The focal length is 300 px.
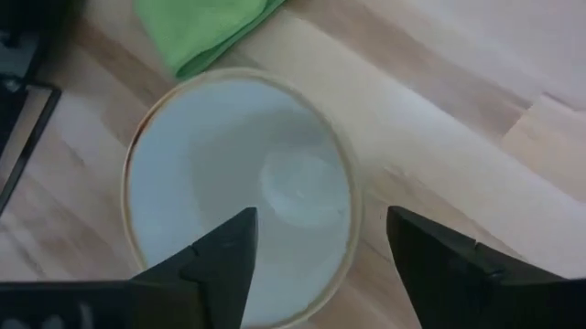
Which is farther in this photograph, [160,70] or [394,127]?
[160,70]

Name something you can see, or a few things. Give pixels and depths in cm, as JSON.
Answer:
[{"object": "hollow", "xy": [247, 191], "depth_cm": 21.0}]

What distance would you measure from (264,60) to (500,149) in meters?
0.169

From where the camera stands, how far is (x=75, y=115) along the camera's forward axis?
291 mm

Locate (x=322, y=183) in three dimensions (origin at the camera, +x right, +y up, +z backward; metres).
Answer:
(0.020, -0.012, -0.208)

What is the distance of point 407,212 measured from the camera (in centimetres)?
9.9

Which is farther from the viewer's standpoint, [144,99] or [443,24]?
[144,99]

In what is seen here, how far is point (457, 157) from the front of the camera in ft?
0.610

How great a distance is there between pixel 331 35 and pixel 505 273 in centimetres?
18.7

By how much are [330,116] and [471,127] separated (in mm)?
89

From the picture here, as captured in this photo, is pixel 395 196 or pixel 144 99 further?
pixel 144 99

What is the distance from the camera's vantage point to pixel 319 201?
0.688 feet

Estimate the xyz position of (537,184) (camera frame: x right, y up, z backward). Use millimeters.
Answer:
(143, -11, -173)

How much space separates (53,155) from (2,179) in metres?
0.082

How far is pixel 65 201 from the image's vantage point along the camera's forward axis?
0.991ft

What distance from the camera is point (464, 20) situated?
0.181 metres

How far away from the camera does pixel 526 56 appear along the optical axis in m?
0.172

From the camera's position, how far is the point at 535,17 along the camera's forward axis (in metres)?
0.170
